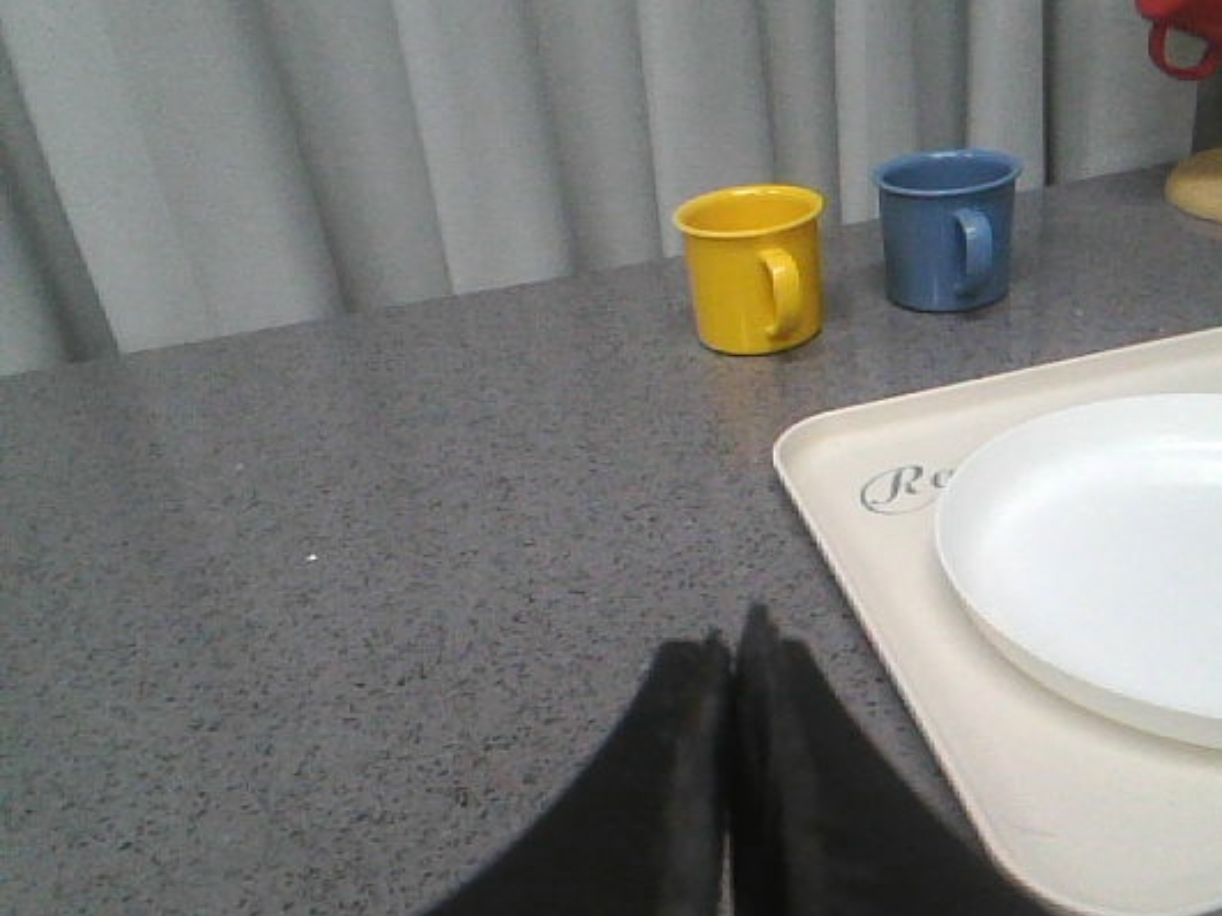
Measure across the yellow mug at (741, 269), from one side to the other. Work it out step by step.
Real size ≈ 6.8 cm
Edges: (689, 269), (820, 269)
Size in the image = 820 - 689 = 131 px
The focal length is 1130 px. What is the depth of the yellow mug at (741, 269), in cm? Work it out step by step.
Depth = focal length × real size / size in the image = 1130 × 6.8 / 131 = 58.7 cm
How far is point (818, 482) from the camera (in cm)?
46.8
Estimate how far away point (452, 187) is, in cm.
69.5
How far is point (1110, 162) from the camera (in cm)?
79.5
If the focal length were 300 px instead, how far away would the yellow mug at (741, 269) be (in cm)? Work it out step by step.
Depth = focal length × real size / size in the image = 300 × 6.8 / 131 = 15.6 cm
